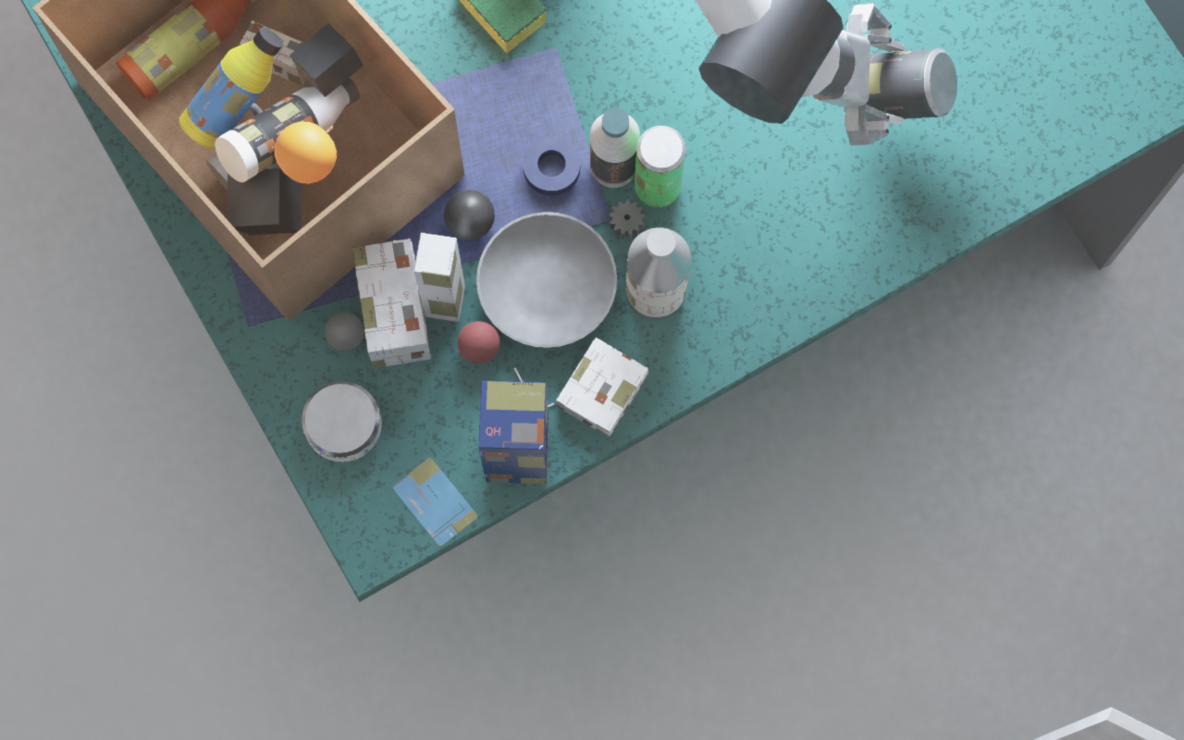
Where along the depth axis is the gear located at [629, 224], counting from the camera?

about 2.61 m

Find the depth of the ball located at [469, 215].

about 2.58 m

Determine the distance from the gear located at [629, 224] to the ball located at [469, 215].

about 0.18 m

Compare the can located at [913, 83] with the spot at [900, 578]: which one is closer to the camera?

the can located at [913, 83]

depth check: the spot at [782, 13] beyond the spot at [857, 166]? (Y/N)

N

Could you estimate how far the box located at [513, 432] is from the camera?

about 2.38 m

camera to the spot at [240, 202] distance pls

about 2.51 m

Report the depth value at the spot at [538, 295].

about 2.61 m

